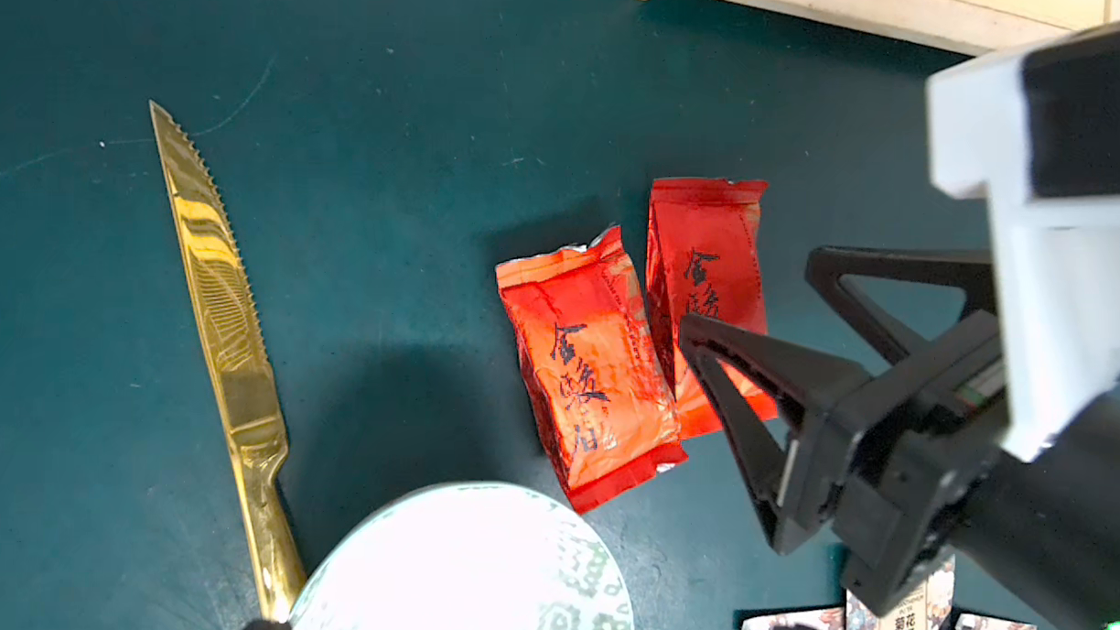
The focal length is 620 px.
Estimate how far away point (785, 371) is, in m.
0.186
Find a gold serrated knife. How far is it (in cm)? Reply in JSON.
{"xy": [241, 370], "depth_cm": 21.6}
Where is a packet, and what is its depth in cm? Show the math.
Location: (570, 294)
Opposite edges: (558, 251), (626, 490)
Size in pixels = √((626 - 558)² + (490 - 251)²) = 248 px
Real size ≈ 9.3 cm
Distance from the camera = focal length · real size / size in pixels = 620 · 9.3 / 248 = 23.2 cm
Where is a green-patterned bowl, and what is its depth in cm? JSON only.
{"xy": [466, 614], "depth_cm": 24.0}
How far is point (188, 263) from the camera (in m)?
0.210
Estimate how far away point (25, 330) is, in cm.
19.6
